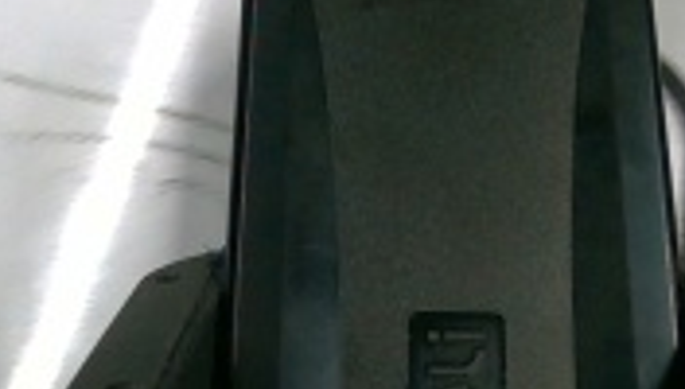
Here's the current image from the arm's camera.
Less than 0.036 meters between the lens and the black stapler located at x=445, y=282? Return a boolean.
False
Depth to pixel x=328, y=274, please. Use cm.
Roughly 8.1 centimeters
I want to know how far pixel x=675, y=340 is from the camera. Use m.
Roughly 0.078 meters
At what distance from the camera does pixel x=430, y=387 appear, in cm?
Roughly 7.6 centimeters
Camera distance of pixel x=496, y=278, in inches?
Roughly 3.2 inches
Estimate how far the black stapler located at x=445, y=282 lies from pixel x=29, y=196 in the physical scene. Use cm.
Roughly 7.1 centimeters
